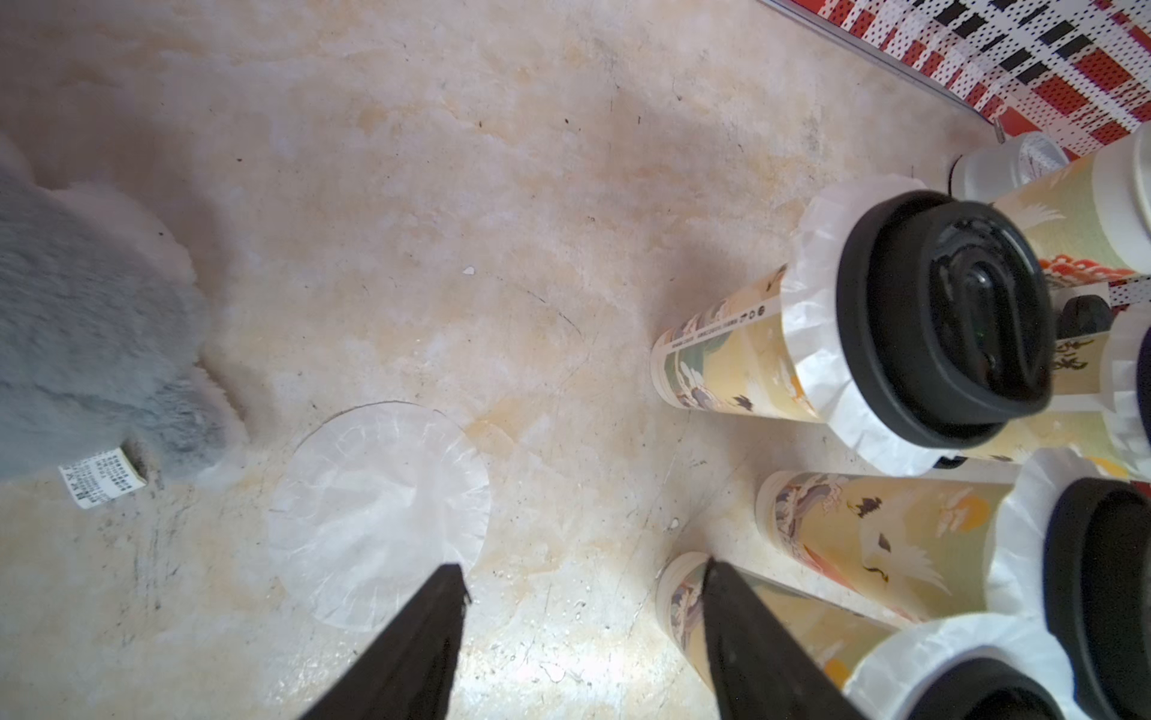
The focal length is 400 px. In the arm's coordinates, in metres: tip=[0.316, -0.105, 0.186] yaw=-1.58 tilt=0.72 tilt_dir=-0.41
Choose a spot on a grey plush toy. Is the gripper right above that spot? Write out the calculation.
Grey plush toy: at (105, 383)
Going straight down, the gripper lands at: (494, 490)
Gap right in the picture ≈ -0.164 m
Gap up in the picture ≈ 0.052 m
Picture right, in the arm's axes = (cos(yaw), sin(yaw)) = (cos(-1.58), sin(-1.58)) = (-0.009, -1.000)
Picture up, in the arm's axes = (-sin(yaw), cos(yaw)) = (1.000, -0.009)
Move = gap right × picture right + gap up × picture up = -0.164 × (-0.009, -1.000) + 0.052 × (1.000, -0.009) = (0.053, 0.164) m
Goal = tip + move = (0.316, -0.105) + (0.053, 0.164) = (0.369, 0.059) m
Length of the move = √(0.053² + 0.164²) = 0.172 m
Lined up (within 0.02 m)? 0.172 ≥ 0.02, so no
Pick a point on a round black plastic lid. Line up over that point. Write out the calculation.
Round black plastic lid: at (981, 691)
Going straight down, the gripper lands at: (494, 490)
Gap right in the picture ≈ 0.131 m
Gap up in the picture ≈ -0.042 m
Picture right, in the arm's axes = (cos(yaw), sin(yaw)) = (cos(-1.58), sin(-1.58)) = (-0.009, -1.000)
Picture up, in the arm's axes = (-sin(yaw), cos(yaw)) = (1.000, -0.009)
Move = gap right × picture right + gap up × picture up = 0.131 × (-0.009, -1.000) + (-0.042) × (1.000, -0.009) = (-0.043, -0.131) m
Goal = tip + move = (0.316, -0.105) + (-0.043, -0.131) = (0.273, -0.236) m
Length of the move = √((-0.043)² + (-0.131)²) = 0.138 m
Lined up to begin with (within 0.02 m)? 0.138 ≥ 0.02, so no
